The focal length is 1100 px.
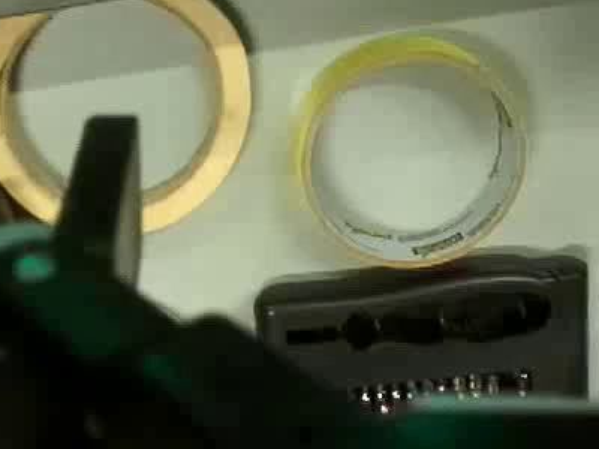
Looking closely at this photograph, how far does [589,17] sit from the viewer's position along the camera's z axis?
0.418m

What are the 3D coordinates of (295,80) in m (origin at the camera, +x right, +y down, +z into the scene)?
(-0.001, -0.054, 0.408)

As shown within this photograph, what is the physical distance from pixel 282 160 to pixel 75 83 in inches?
3.31

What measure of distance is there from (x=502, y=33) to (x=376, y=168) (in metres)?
0.070

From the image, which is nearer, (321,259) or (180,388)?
(180,388)

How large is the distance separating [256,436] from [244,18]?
1.062 feet

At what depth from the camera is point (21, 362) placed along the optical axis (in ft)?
0.359

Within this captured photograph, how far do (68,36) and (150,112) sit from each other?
1.62 inches

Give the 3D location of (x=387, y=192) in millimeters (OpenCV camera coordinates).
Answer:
(34, -13, 430)

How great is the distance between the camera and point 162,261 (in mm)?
430

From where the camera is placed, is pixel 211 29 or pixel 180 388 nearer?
pixel 180 388

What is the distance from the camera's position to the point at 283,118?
413mm

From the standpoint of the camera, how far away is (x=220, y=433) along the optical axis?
0.085 metres

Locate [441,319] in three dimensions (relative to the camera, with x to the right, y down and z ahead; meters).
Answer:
(0.055, 0.037, 0.444)

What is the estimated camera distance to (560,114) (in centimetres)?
43.0

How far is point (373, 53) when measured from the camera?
0.400 m

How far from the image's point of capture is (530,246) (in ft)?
1.481

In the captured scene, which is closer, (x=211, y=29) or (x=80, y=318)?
(x=80, y=318)

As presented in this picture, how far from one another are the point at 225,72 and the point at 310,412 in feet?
1.012

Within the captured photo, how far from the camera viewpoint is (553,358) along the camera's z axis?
0.453 meters

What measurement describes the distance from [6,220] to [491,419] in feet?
1.059
